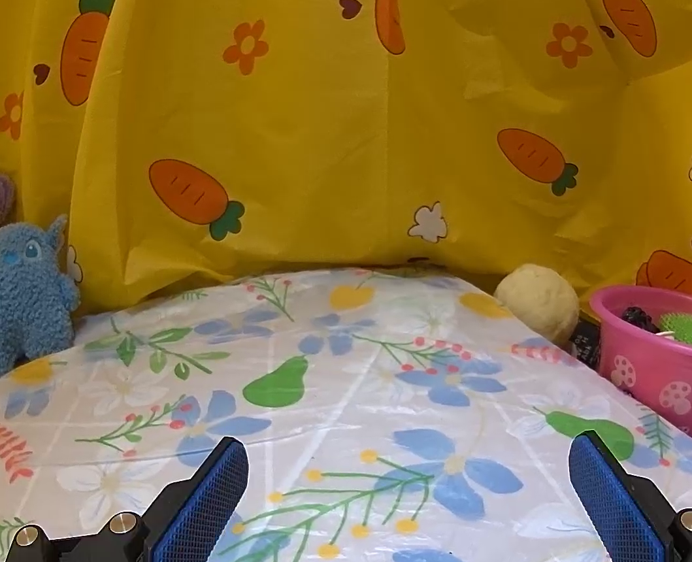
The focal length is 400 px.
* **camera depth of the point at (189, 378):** 38.0 cm
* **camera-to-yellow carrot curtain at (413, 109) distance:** 49.1 cm
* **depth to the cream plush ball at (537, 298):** 53.3 cm
